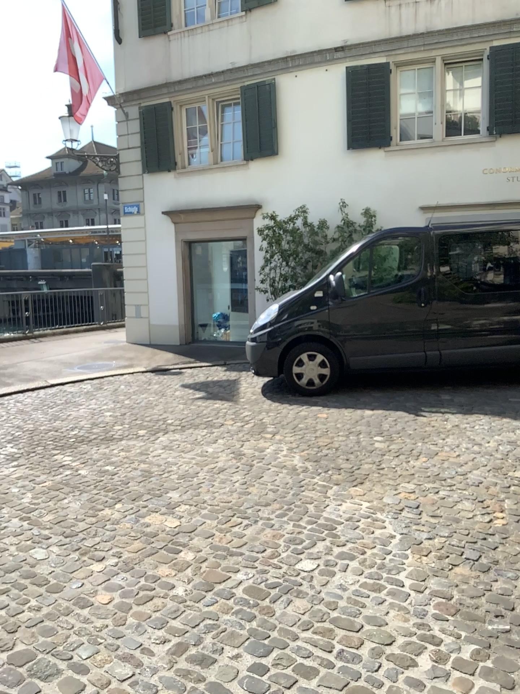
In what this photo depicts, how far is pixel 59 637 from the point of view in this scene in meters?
2.40

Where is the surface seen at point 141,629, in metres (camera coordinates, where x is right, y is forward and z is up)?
(-0.50, 2.42, -1.18)

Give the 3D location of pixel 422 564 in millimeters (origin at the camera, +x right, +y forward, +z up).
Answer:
(790, 2838, -1071)

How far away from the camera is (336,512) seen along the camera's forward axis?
3.49m

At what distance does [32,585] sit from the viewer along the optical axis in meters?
2.83

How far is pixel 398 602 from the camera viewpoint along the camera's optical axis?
8.29ft

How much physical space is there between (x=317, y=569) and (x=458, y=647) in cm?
79

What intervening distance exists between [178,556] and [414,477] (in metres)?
1.78

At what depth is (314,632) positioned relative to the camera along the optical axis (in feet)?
7.70

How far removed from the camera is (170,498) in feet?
12.6

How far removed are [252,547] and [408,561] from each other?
2.66 feet

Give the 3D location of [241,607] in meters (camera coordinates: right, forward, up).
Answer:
(-0.09, 2.54, -1.15)

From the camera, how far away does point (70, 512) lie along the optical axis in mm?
3703

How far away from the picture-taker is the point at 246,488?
12.9 ft

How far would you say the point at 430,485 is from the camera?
385cm
